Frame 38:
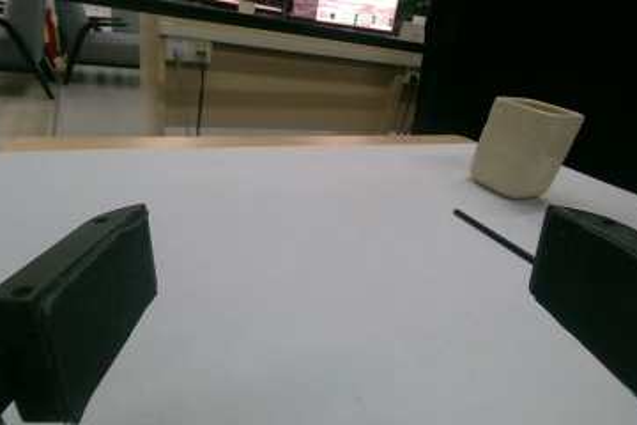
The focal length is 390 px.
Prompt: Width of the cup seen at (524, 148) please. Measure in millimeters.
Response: Somewhere near 99 millimeters.

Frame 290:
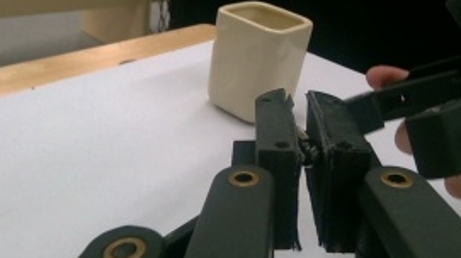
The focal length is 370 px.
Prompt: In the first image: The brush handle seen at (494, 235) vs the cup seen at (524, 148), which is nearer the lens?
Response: That's the brush handle.

